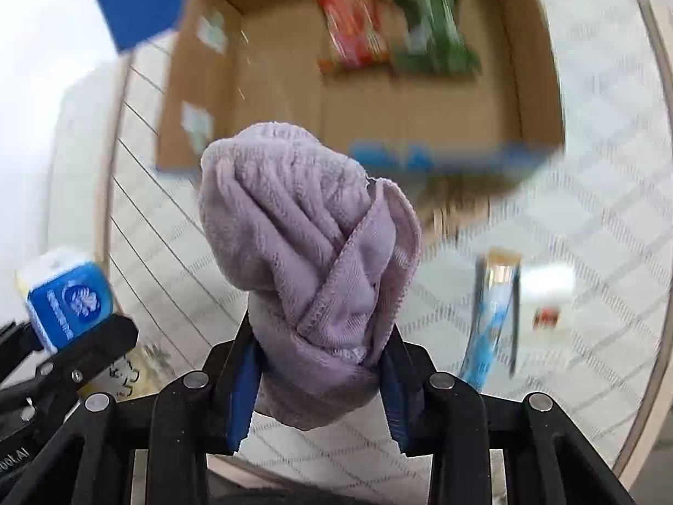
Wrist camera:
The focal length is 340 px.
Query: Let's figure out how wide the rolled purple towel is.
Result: 5.4cm.
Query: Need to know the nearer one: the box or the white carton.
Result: The box.
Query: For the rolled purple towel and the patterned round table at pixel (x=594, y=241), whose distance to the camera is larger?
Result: The patterned round table.
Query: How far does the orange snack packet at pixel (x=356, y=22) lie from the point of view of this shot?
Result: 30.4cm.
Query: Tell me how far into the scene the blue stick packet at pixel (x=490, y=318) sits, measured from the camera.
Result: 27.4cm.
